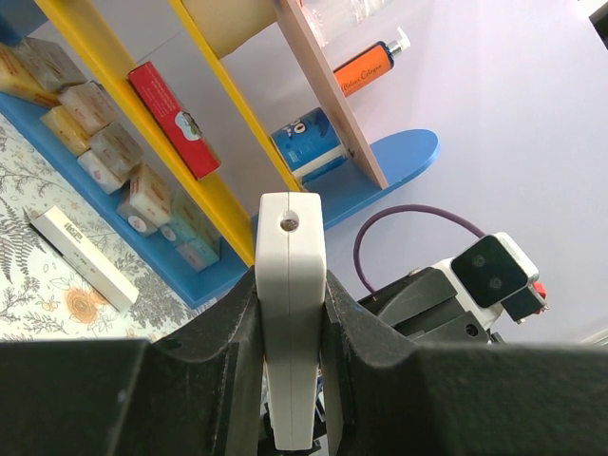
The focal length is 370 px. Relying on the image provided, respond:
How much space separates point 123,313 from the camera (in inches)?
19.29

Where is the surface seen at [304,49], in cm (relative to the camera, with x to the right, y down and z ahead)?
(1.2, -26.9, 55.0)

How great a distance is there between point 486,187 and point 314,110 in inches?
16.28

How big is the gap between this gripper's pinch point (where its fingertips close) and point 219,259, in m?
0.60

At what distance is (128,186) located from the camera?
0.62 metres

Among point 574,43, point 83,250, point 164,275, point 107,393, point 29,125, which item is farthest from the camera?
point 574,43

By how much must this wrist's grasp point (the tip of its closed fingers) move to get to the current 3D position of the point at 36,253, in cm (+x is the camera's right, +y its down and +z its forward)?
(-28.7, 0.6, 25.9)

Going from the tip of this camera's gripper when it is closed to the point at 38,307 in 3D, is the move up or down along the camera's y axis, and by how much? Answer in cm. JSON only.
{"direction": "down", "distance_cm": 5.9}

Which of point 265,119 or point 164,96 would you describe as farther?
point 265,119

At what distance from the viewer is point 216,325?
87mm

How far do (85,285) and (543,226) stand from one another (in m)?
0.85

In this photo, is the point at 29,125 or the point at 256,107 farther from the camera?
the point at 256,107

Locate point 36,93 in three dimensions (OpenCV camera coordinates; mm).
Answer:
(-368, -195, 521)

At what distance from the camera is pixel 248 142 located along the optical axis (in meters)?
0.82

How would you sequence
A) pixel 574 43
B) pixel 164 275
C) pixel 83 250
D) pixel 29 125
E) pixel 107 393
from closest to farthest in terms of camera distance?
pixel 107 393 < pixel 83 250 < pixel 29 125 < pixel 164 275 < pixel 574 43

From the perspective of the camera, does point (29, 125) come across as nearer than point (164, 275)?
Yes

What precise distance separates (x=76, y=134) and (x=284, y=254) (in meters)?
0.58

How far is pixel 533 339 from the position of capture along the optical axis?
803 millimetres

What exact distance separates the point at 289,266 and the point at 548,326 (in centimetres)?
91.2

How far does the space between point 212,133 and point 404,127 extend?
41.6 centimetres

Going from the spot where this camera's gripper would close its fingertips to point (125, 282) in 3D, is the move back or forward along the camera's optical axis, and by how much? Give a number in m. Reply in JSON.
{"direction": "forward", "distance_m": 0.337}

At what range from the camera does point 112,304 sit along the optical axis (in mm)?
477

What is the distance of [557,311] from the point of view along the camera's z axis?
2.605 ft

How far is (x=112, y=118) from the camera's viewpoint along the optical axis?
623mm

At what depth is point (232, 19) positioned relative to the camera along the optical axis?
0.52 metres

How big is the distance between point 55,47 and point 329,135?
44.8 centimetres

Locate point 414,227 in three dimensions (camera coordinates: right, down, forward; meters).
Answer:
(0.254, -0.008, 0.800)
